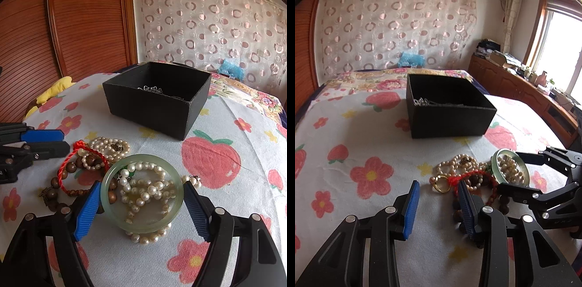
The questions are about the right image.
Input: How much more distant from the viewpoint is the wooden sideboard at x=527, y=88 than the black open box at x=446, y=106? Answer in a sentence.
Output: From the camera, the wooden sideboard at x=527, y=88 is more distant than the black open box at x=446, y=106 by 97.2 cm.
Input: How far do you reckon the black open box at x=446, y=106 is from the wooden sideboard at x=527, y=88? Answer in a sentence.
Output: The real-world distance between the black open box at x=446, y=106 and the wooden sideboard at x=527, y=88 is approximately 146.3 cm.
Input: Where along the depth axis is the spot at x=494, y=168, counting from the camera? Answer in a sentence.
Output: In camera coordinates, the spot at x=494, y=168 has a depth of 15.6 cm.
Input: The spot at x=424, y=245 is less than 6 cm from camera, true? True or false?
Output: False.
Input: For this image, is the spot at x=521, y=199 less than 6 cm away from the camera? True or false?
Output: False.
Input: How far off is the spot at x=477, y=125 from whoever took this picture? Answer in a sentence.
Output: From the viewpoint of this photo, the spot at x=477, y=125 is 20.8 cm away.
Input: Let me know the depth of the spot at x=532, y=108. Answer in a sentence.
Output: The spot at x=532, y=108 is at a depth of 114.1 cm.
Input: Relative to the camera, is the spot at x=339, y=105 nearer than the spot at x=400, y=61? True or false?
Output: True.
